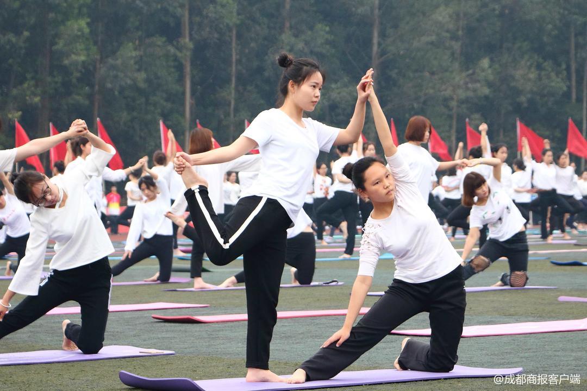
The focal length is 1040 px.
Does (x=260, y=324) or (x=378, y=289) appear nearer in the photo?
(x=260, y=324)

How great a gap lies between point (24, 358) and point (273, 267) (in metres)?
2.00

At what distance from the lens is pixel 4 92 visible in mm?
42688

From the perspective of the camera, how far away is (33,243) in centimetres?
665

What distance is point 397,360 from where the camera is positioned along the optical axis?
5.96 metres

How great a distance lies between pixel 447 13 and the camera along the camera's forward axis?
5503 centimetres

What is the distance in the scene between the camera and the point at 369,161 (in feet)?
18.5

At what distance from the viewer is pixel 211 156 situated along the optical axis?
17.6 feet

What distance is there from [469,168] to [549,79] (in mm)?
41368

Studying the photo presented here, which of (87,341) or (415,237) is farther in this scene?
(87,341)

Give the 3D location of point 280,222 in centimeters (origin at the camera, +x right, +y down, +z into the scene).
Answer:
(-7, 14, 557)

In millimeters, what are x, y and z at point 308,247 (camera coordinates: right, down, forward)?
(171, 573, 11492)

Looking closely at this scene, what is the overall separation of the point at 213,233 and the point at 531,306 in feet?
15.4

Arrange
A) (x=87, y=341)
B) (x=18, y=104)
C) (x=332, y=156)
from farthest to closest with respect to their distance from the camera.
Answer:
(x=332, y=156)
(x=18, y=104)
(x=87, y=341)

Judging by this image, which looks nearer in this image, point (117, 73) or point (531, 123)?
point (117, 73)

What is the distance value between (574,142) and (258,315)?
86.0 feet

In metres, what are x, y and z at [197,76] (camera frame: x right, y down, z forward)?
(-4.75, -5.88, 51.25)

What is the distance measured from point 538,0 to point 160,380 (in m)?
56.6

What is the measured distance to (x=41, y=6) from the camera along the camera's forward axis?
41812 mm

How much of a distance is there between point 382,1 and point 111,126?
696 inches

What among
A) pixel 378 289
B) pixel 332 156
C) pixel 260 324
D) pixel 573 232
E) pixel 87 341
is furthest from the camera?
pixel 332 156

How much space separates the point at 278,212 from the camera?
218 inches

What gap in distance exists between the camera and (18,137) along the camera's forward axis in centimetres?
2723
